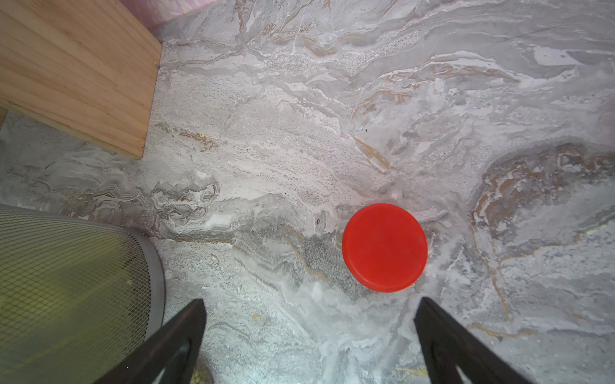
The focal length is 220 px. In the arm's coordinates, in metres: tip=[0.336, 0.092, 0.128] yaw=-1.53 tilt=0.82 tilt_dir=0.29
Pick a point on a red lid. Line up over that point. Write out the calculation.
Red lid: pixel (383, 242)
Spot straight below the gripper: (340, 288)
Offset right in the picture ≈ 0.039 m
Offset up in the picture ≈ 0.035 m
Picture right, in the arm's axes = (cos(yaw), sin(yaw)) = (cos(-1.53), sin(-1.53)) = (0.041, -0.999)
Picture up, in the arm's axes = (-sin(yaw), cos(yaw)) = (0.999, 0.041)
Move = offset right × picture right + offset up × picture up = 0.039 × (0.041, -0.999) + 0.035 × (0.999, 0.041) = (0.037, -0.038) m
Target = tip + move = (0.336, 0.092) + (0.037, -0.038) = (0.373, 0.054) m
Distance to move = √(0.037² + (-0.038)²) = 0.053 m
Already lined up (within 0.02 m)? 0.053 ≥ 0.02, so no
